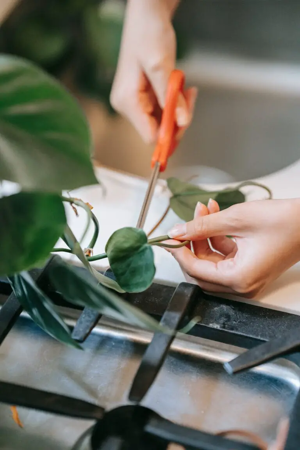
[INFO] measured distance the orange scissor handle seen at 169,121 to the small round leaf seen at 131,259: 25.0 centimeters
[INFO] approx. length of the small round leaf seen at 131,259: 5.1 centimeters
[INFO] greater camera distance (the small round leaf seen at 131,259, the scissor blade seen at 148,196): The scissor blade
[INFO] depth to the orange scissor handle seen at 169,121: 67.9 centimeters
